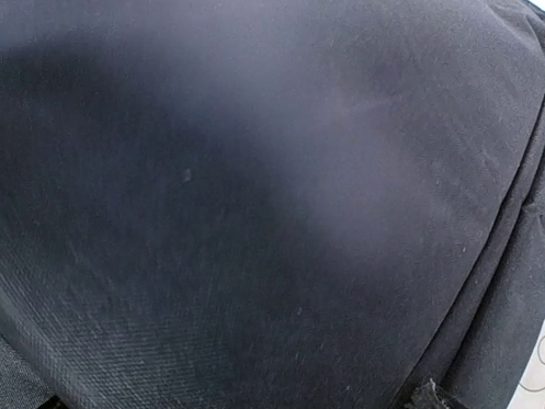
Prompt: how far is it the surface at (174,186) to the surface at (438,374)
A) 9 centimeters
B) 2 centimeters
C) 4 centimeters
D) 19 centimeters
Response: A

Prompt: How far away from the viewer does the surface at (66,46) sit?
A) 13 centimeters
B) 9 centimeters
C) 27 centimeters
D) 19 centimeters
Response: B

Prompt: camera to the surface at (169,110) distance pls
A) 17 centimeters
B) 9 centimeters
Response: B

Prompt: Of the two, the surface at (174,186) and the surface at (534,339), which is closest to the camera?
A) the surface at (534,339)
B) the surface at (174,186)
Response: B

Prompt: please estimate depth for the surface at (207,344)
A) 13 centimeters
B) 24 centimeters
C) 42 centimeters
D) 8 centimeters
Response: D

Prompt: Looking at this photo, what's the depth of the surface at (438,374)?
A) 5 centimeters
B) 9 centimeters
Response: B

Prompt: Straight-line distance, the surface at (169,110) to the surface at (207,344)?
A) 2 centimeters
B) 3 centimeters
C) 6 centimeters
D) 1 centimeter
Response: C

